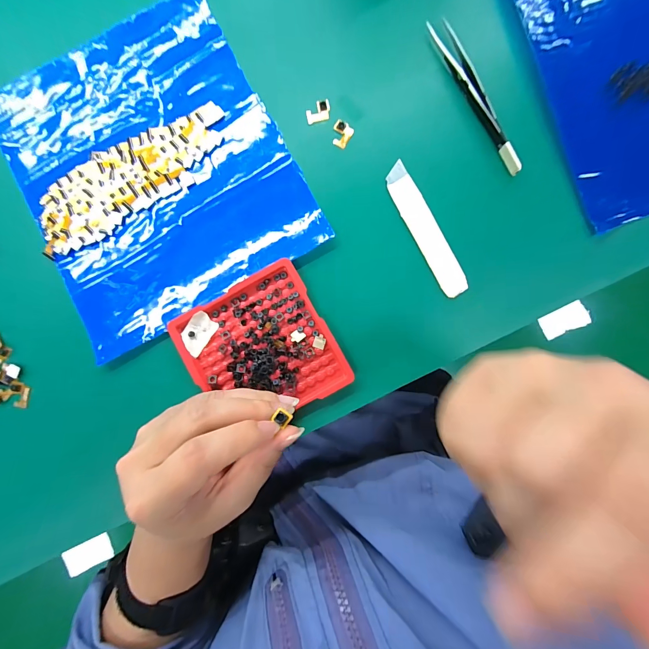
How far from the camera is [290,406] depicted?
18.2 centimetres

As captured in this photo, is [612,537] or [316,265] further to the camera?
[316,265]

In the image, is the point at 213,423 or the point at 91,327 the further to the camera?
the point at 91,327

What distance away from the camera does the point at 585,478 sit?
0.08m

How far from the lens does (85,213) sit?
0.820ft

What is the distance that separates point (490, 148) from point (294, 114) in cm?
14.6

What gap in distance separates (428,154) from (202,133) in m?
0.17

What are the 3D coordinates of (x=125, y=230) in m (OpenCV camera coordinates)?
(-0.150, -0.071, 0.250)

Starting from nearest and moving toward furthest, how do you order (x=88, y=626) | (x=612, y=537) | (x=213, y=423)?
(x=612, y=537) → (x=213, y=423) → (x=88, y=626)

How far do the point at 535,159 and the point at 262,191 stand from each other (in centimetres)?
19.9

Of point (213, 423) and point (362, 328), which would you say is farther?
point (362, 328)

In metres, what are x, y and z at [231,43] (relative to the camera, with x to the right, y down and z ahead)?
(-0.071, -0.214, 0.252)

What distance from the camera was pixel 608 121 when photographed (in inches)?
9.93

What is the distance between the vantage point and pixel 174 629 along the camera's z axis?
226 mm

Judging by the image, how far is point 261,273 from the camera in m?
0.24

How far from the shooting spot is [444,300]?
0.24m

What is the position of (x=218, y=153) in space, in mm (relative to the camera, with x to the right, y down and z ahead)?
(-80, -129, 250)

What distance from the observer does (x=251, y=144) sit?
0.822ft

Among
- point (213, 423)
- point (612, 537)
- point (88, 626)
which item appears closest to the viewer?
point (612, 537)

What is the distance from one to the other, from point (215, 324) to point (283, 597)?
0.18 m

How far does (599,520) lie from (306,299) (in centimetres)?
19.0

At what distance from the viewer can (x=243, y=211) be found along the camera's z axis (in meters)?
0.25

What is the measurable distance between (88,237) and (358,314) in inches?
8.29
